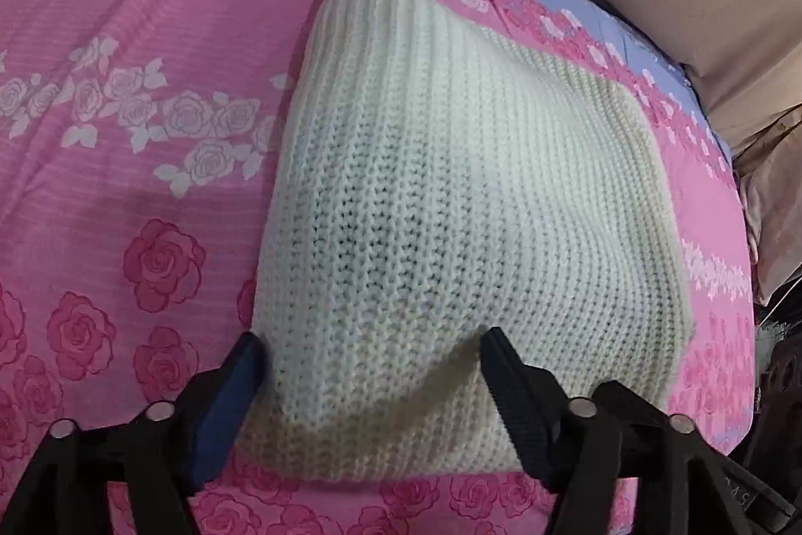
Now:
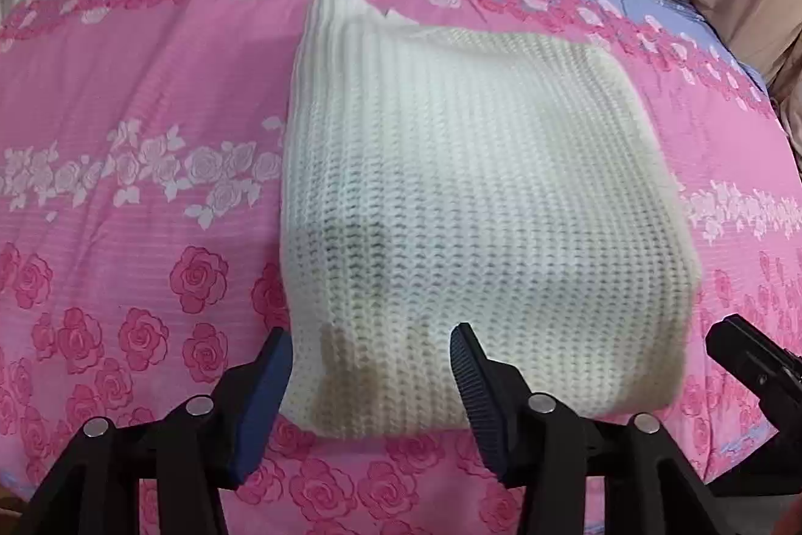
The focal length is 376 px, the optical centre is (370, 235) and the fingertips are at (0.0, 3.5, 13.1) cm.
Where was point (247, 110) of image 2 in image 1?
[252, 60]
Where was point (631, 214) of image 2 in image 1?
[639, 259]
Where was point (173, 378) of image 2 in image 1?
[119, 395]
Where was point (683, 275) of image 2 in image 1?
[680, 327]
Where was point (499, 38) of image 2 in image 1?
[526, 52]
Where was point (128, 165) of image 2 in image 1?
[89, 95]
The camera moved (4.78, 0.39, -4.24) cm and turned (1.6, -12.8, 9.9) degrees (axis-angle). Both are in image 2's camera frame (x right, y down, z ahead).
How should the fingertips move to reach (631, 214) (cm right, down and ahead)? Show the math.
In image 1: (639, 259)
Lens distortion: too large to triangulate
Estimated depth ≈ 16.3 cm
Right of the camera ≈ 13.8 cm
Down from the camera ≈ -1.1 cm
Offset = (right, down, depth) - fingertips = (13.8, -1.1, 16.3) - (0.0, 3.5, 13.1) = (13.8, -4.6, 3.2) cm
Between the fingers? no
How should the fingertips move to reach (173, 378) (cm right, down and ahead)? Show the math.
In image 1: (119, 395)
Lens distortion: noticeable, but triangulation still works here
With the camera's turn undone = (119, 395) rotated by (-1.6, 12.8, -9.9) degrees = (251, 421)
Disparity in x = 251 - 173 = 78 px
Pixels from centre = 251 - 370 = -119 px
Depth = (focal length * move right - pixels from centre * move ahead) / disparity = (376 * 4.78 - (-119) * (-4.24)) / 78 = (1797.28 - 504.56) / 78 = 1292.72 / 78 = 16.6 cm
Right of the camera ≈ -10.2 cm
Down from the camera ≈ 7.5 cm
Offset = (right, down, depth) - fingertips = (-10.2, 7.5, 16.6) - (0.0, 3.5, 13.1) = (-10.2, 4.0, 3.5) cm
Between the fingers? no
